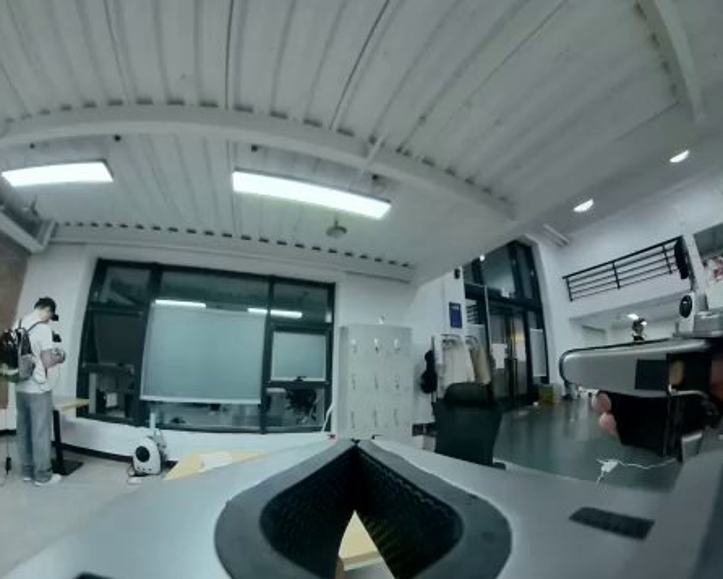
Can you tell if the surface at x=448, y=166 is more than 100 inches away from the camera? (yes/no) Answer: no
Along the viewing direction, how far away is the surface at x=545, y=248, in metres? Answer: 6.471 metres
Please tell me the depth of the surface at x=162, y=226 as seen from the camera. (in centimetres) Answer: 246.4 centimetres
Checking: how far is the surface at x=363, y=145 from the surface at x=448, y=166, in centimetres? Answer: 72.2 centimetres
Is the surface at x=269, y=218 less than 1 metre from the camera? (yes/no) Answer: no
